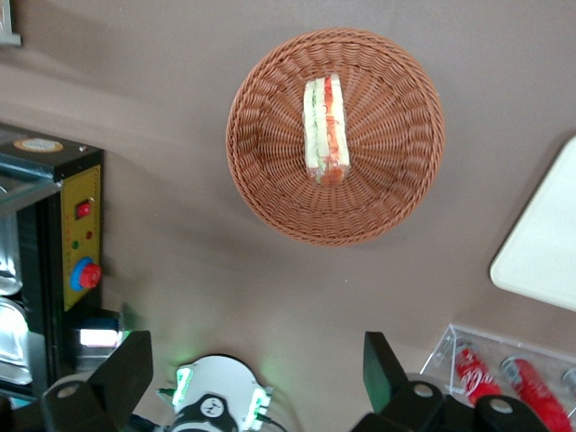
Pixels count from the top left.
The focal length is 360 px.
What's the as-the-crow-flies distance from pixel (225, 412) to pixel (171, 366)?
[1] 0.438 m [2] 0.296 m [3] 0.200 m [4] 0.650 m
3
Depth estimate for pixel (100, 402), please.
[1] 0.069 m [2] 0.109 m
2
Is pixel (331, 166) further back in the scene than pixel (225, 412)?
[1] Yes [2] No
2
